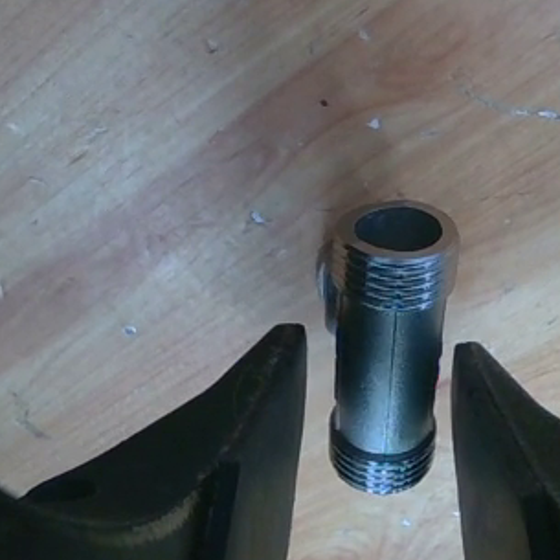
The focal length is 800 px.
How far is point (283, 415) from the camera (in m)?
0.111
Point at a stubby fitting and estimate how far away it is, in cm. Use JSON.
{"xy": [392, 246], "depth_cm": 12.9}
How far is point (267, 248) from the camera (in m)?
0.155
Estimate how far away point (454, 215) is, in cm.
15.1
